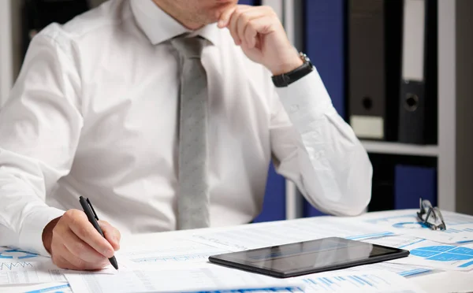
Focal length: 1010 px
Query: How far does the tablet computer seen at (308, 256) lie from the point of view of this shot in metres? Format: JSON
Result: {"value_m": 1.41}
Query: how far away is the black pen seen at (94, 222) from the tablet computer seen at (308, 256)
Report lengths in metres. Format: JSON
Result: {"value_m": 0.30}
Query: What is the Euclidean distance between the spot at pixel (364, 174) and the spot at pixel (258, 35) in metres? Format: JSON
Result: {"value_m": 0.33}
